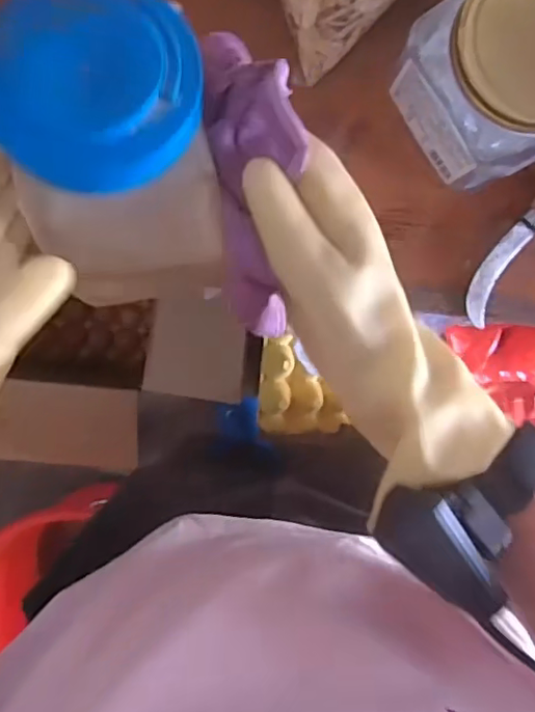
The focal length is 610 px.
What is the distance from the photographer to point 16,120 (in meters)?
0.262

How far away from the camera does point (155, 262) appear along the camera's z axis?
426mm

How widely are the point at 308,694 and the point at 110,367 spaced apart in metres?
0.948

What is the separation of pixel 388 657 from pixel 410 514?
66 millimetres

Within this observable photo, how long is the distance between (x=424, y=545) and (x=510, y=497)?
47mm

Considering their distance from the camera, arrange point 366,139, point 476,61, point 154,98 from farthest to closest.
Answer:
1. point 366,139
2. point 476,61
3. point 154,98

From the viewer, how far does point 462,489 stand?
28.6 centimetres

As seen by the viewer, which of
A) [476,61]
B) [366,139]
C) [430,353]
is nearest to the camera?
[430,353]

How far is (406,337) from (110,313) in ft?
3.048

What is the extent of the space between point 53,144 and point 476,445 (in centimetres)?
24.1

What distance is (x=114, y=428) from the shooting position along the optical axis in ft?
2.890

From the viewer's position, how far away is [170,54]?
0.271 meters

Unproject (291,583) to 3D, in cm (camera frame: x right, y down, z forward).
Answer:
(1.4, 12.3, 34.7)

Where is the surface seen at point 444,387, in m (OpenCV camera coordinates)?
(0.085, 0.015, 0.290)

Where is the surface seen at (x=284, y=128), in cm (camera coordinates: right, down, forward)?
(0.8, -11.1, 28.5)

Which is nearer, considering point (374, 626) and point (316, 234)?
point (316, 234)

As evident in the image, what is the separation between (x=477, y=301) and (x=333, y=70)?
0.212 m

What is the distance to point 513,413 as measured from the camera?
0.996 meters

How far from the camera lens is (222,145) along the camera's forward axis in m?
0.298

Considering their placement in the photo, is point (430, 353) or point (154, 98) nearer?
point (154, 98)

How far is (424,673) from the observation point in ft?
0.957

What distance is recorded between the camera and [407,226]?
459 millimetres

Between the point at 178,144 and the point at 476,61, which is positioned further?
the point at 476,61
